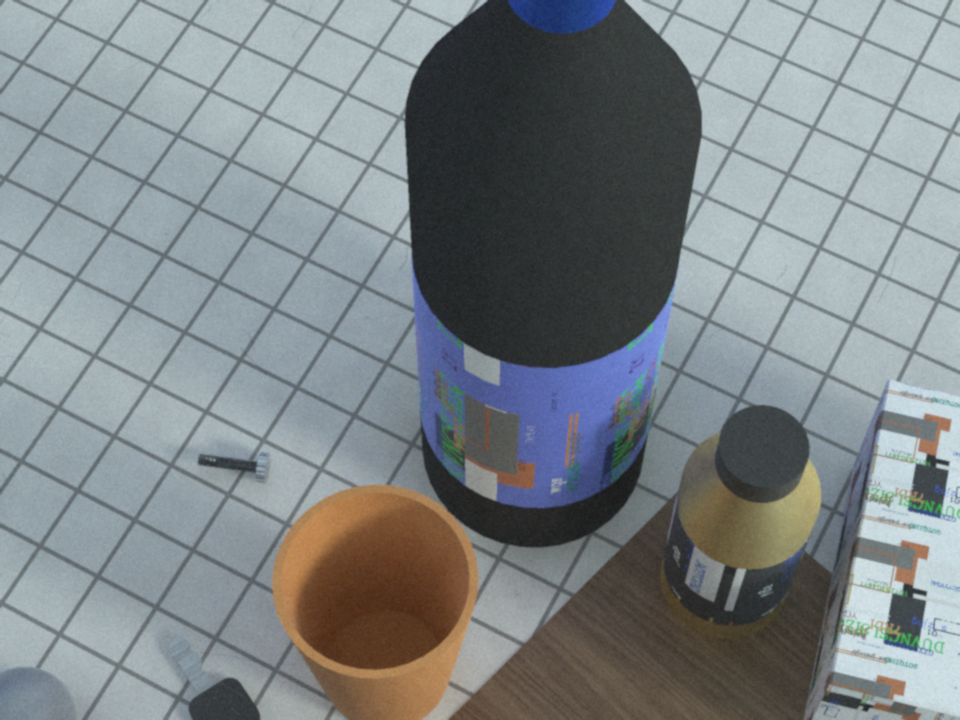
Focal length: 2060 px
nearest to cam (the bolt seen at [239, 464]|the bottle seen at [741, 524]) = the bottle
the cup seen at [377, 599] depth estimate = 77 centimeters
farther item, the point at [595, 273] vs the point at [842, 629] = the point at [842, 629]
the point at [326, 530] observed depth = 72 centimeters
